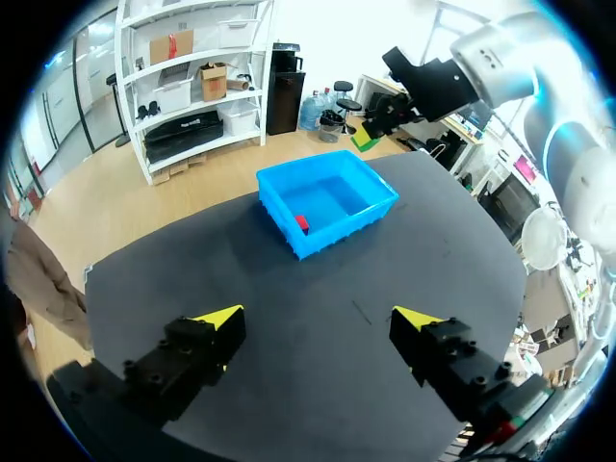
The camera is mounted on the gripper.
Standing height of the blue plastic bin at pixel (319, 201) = 7 cm
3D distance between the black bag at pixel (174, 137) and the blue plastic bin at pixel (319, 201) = 153 cm
